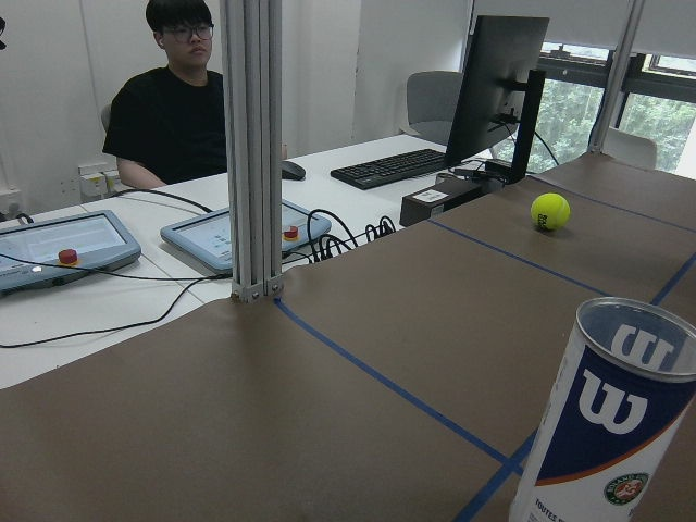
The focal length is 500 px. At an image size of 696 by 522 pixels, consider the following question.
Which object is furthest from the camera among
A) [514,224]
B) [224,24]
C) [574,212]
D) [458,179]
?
[458,179]

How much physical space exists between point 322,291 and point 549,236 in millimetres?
472

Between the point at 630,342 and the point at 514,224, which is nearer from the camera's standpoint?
the point at 630,342

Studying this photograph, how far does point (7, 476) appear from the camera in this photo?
42.3cm

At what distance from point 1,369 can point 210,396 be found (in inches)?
14.46

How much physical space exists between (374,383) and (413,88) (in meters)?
2.310

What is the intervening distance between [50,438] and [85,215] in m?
0.710

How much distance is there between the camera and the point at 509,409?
1.748 ft

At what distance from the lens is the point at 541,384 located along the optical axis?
0.571m

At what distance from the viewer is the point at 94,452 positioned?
1.481ft

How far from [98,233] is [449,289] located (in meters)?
0.699

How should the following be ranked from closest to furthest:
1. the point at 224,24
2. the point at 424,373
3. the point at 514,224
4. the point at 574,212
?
the point at 224,24 → the point at 424,373 → the point at 514,224 → the point at 574,212

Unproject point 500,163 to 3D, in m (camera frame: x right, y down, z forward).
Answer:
(0.440, -0.287, 1.454)

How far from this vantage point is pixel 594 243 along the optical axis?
918 mm

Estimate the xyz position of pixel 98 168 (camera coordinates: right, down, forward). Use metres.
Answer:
(-1.159, -0.441, 2.340)

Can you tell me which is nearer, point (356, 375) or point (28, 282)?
point (356, 375)

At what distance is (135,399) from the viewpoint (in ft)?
1.676

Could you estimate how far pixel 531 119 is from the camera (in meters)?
1.269

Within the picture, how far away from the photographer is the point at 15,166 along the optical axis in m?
2.111

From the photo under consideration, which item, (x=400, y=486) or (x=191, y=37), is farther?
(x=191, y=37)

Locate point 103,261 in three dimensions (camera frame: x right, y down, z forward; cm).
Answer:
(-43.8, -0.3, 90.5)

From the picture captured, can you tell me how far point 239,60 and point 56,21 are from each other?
6.479ft

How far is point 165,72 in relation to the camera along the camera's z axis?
5.277 ft
